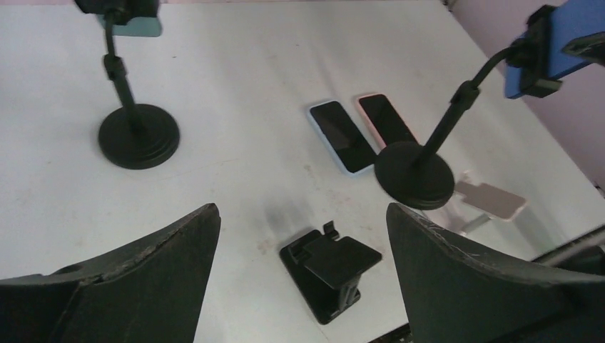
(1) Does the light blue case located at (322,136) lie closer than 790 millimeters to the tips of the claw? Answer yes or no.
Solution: Yes.
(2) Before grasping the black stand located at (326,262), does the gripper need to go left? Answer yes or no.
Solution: No.
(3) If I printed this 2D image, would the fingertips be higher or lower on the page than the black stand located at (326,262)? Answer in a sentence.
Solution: In the 2D image, the fingertips appear higher than the black stand located at (326,262).
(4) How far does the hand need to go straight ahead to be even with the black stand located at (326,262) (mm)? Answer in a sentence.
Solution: For the fingertips to be even with the black stand located at (326,262), the arm must advance 60 millimeters.
